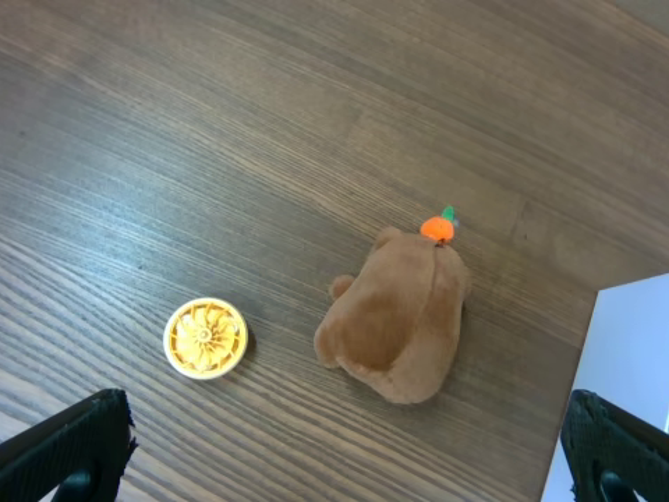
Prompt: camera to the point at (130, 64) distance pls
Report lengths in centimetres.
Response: Its depth is about 35.7 cm.

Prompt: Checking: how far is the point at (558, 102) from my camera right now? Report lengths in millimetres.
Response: It's 431 mm away.

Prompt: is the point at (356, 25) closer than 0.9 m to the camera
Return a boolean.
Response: True

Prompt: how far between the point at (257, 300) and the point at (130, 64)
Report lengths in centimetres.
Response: Somewhere around 21.2 cm.

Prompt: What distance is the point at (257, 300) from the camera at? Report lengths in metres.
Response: Depth: 0.324 m.

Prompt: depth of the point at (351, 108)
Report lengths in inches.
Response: Maybe 15.1 in.

